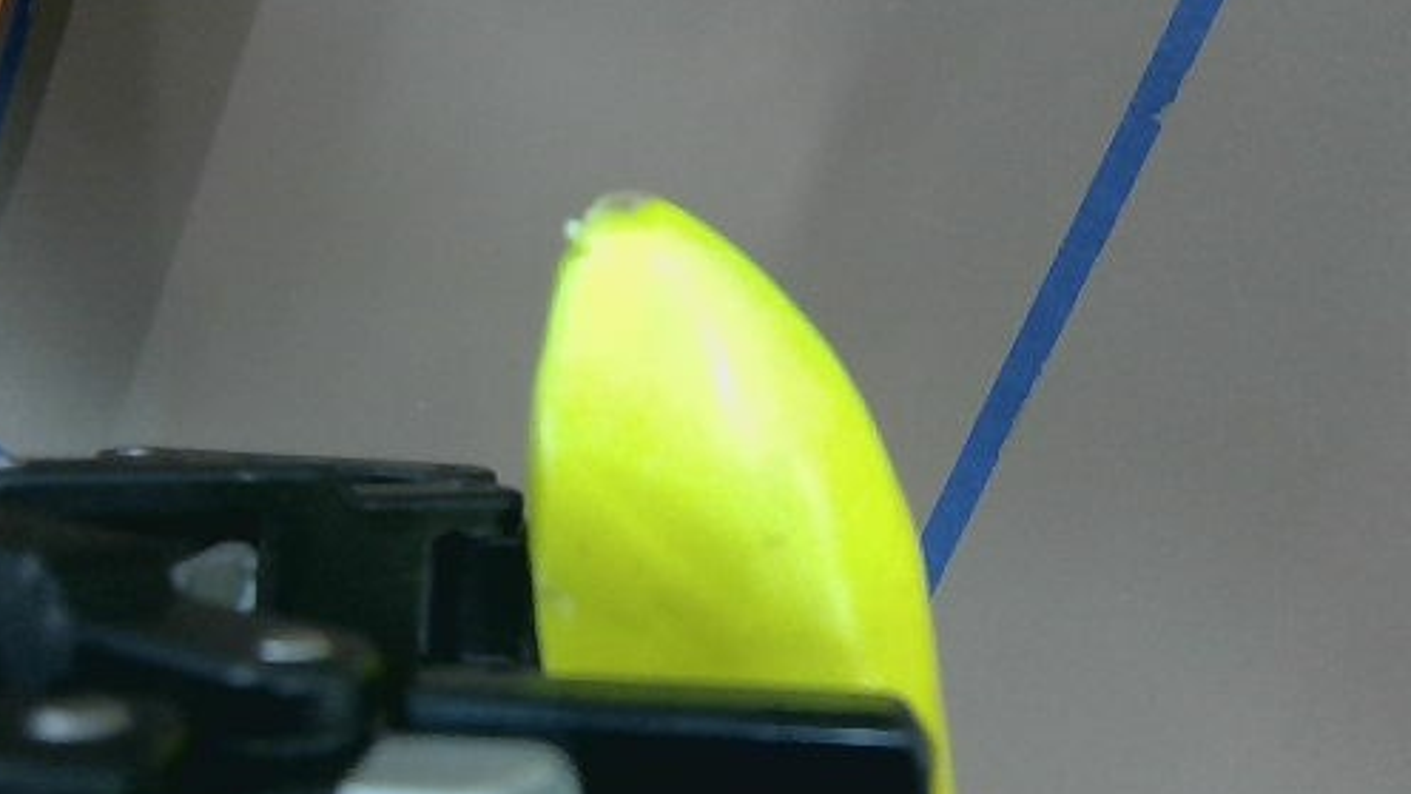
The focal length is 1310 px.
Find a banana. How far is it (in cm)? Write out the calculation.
Position in the image: (723, 536)
Opposite edges: (536, 592), (916, 541)
Size in pixels = √((916 − 536)² + (592 − 541)²) = 383 px
Real size ≈ 3.9 cm
Distance = focal length × real size / size in pixels = 1310 × 3.9 / 383 = 13.3 cm
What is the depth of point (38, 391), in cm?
51.3
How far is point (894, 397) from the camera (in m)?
0.374
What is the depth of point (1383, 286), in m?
0.323
